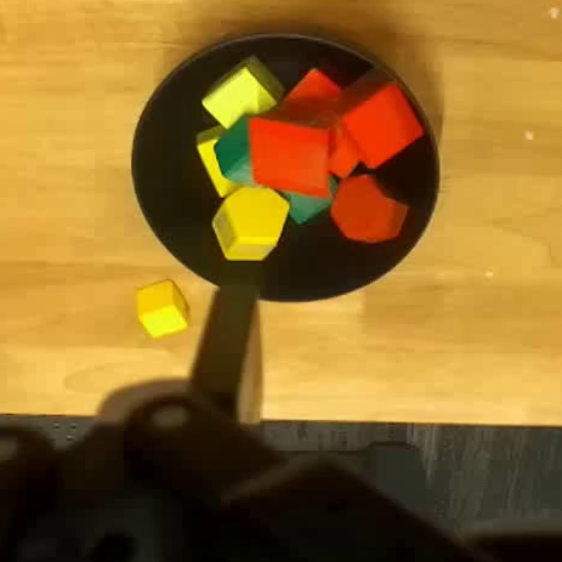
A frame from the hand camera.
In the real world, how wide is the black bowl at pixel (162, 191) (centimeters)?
17.6 cm
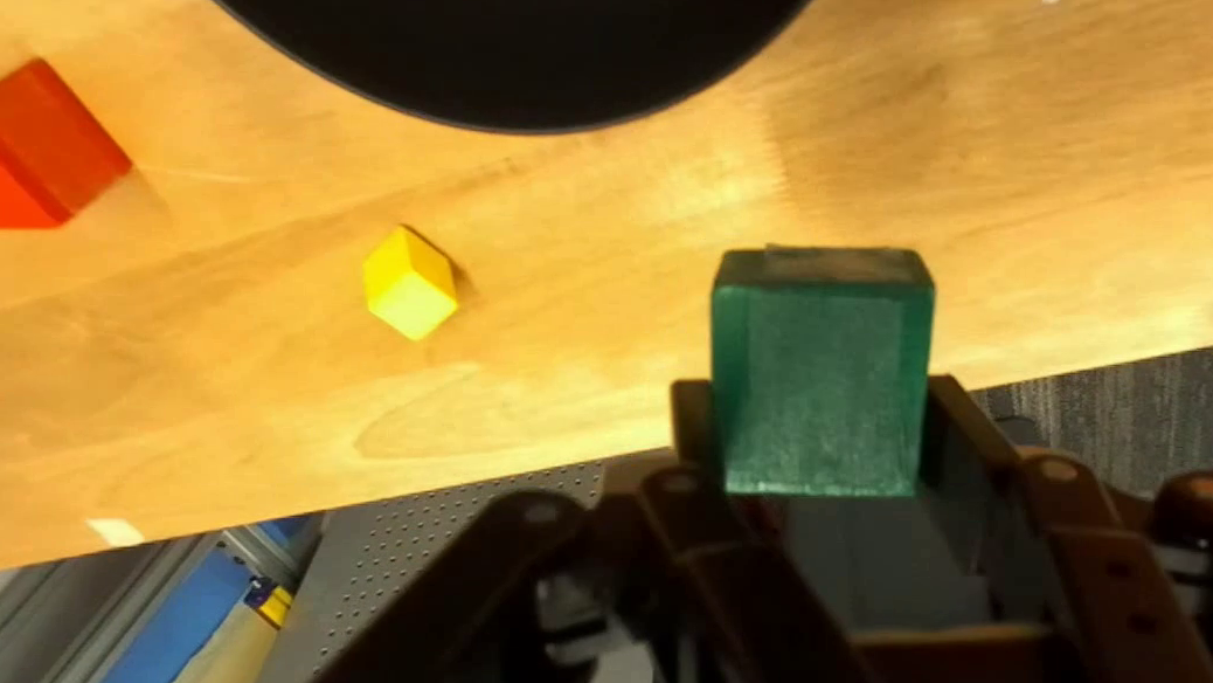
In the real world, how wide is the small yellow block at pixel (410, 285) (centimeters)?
3.6 cm
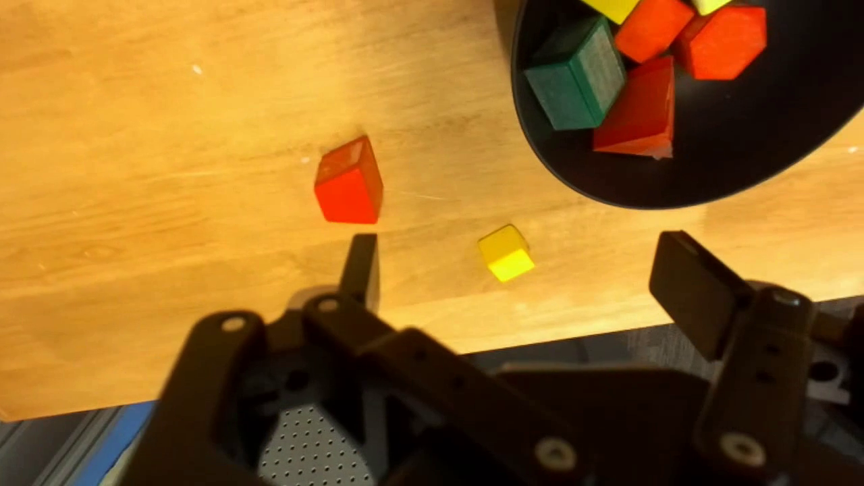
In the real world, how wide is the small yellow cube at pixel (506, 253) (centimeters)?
3.1 cm
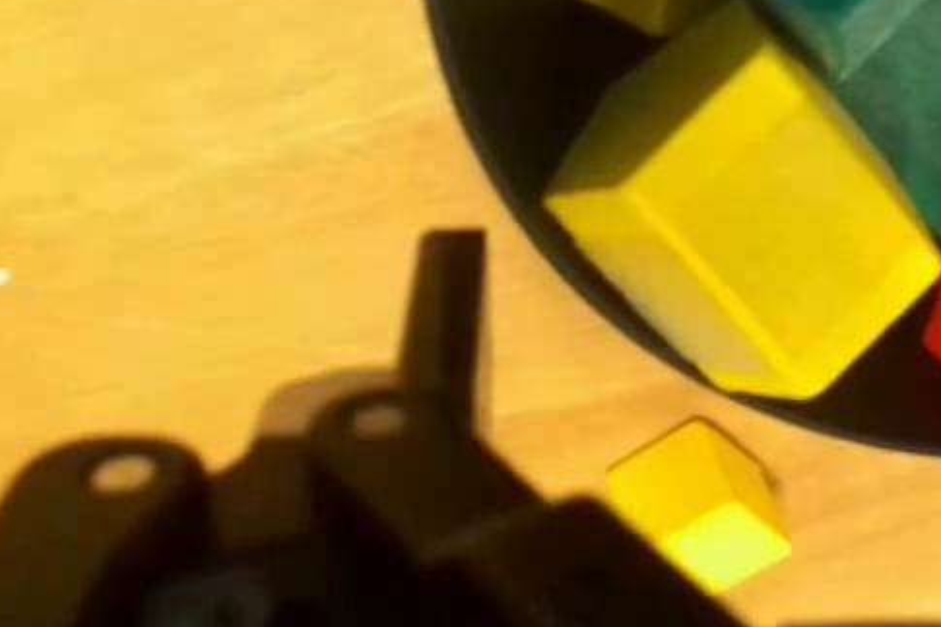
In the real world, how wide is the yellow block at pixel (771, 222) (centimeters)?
5.2 cm
